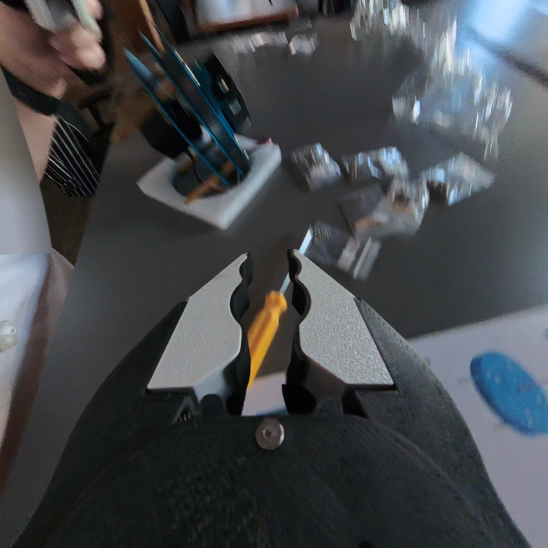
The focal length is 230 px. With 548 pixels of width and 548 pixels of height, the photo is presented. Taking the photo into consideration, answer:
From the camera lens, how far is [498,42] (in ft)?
1.190

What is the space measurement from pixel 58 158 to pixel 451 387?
2001mm

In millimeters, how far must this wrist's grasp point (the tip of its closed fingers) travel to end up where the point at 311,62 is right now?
408

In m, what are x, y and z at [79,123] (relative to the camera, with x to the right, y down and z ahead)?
(-1.224, -0.948, 1.447)

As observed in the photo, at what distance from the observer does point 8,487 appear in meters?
0.141

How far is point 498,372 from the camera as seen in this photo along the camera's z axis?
0.493 feet

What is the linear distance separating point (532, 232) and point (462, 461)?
0.250 m

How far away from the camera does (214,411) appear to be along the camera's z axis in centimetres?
5.7

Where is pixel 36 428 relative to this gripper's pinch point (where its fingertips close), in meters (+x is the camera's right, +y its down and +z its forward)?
(-0.160, 0.118, 0.003)

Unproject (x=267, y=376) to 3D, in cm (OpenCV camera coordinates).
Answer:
(-0.4, 7.2, 16.1)

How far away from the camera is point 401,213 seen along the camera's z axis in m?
0.212

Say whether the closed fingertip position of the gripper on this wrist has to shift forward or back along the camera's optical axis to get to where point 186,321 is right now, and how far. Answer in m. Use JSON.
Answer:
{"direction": "back", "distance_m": 0.069}

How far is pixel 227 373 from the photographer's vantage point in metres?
0.069

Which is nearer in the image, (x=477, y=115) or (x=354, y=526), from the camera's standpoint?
(x=354, y=526)

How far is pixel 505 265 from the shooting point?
0.188 metres

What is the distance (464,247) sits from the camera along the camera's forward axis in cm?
19.9

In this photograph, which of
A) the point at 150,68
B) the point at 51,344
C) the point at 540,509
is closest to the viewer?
the point at 540,509

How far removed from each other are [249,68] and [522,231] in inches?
17.39

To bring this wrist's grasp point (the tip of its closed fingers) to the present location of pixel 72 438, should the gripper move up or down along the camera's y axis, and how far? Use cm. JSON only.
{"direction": "down", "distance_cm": 5.1}

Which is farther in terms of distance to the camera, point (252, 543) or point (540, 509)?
point (540, 509)

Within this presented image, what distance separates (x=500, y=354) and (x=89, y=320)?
31.0 cm

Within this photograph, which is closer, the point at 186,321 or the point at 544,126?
the point at 186,321

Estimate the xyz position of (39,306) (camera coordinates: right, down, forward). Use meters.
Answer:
(-0.207, 0.029, 0.204)

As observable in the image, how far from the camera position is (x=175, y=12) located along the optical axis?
204.1 cm

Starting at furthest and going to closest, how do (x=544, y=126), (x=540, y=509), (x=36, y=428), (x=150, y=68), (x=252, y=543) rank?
(x=150, y=68)
(x=544, y=126)
(x=36, y=428)
(x=540, y=509)
(x=252, y=543)

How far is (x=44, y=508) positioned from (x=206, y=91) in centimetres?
23.7

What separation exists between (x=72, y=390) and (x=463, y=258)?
321mm
